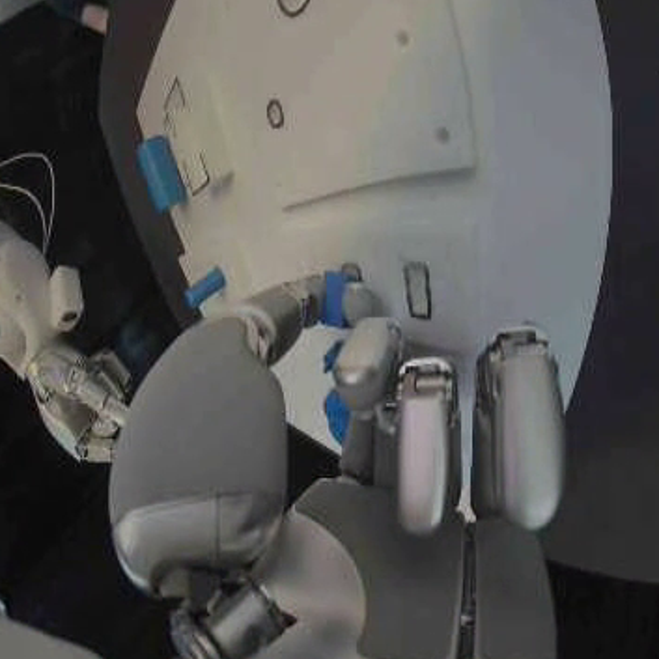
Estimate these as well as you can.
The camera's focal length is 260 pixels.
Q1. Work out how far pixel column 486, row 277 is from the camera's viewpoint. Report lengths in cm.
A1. Estimated at 9.3 centimetres.

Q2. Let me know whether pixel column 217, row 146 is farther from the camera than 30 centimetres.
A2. no

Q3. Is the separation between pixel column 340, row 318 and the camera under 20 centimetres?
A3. yes

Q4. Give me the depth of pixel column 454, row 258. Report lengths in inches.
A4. Its depth is about 3.8 inches.

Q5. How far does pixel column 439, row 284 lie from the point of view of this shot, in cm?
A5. Estimated at 10.6 centimetres.

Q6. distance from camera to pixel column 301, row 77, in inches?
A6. Its depth is about 3.7 inches.

